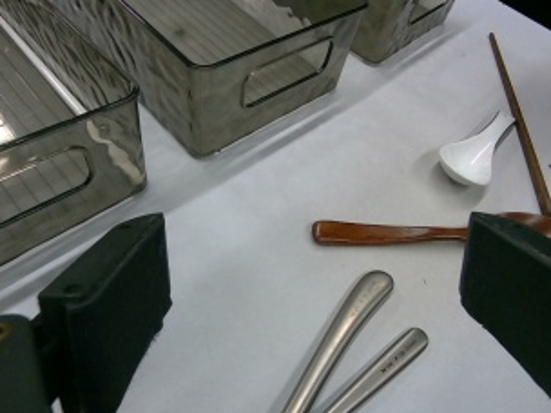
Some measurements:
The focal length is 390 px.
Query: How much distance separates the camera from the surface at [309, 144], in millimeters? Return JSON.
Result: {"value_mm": 299}
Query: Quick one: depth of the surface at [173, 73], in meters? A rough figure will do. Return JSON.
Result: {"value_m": 0.23}
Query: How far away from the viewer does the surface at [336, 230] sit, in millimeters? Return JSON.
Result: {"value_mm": 250}
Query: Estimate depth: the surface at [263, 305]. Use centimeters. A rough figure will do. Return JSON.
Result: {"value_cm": 22}
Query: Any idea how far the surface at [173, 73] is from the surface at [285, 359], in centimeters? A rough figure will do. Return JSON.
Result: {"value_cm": 17}
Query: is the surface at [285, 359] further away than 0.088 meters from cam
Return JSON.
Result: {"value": true}
